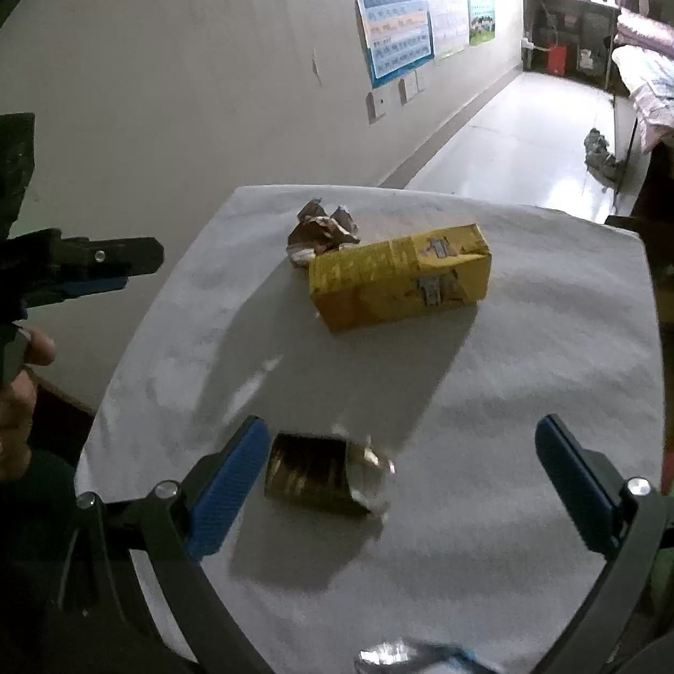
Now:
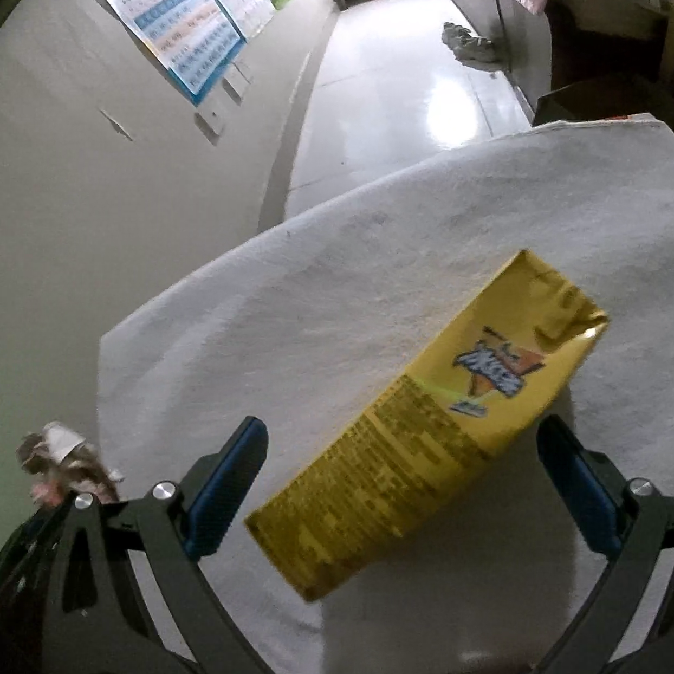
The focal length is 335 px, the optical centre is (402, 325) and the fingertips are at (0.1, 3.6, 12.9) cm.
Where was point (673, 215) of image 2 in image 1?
[592, 278]
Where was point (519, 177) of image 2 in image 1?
[517, 223]
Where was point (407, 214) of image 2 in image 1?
[451, 213]
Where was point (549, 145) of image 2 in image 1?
[548, 218]
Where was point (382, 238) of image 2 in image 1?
[435, 216]
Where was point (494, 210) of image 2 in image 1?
[493, 230]
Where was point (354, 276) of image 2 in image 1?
[411, 224]
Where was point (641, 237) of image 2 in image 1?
[561, 276]
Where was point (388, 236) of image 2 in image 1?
[438, 217]
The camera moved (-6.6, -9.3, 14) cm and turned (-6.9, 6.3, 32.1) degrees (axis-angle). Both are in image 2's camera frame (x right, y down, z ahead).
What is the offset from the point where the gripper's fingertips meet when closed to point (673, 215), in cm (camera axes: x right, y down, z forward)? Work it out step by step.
In image 1: (592, 278)
Lens distortion: too large to triangulate
Depth ≈ 13.8 cm
Right of the camera ≈ 15.7 cm
Down from the camera ≈ -6.4 cm
From the fingertips = (right, down, depth) - fingertips = (15.7, -6.4, 13.8) - (0.1, 3.6, 12.9) = (15.6, -10.0, 0.9) cm
Between the fingers? no
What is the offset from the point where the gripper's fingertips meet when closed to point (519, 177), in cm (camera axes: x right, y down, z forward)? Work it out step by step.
In image 1: (517, 223)
Lens distortion: too large to triangulate
Depth ≈ 16.9 cm
Right of the camera ≈ 6.7 cm
Down from the camera ≈ -8.4 cm
From the fingertips = (right, down, depth) - fingertips = (6.7, -8.4, 16.9) - (0.1, 3.6, 12.9) = (6.6, -12.0, 4.0) cm
Between the fingers? no
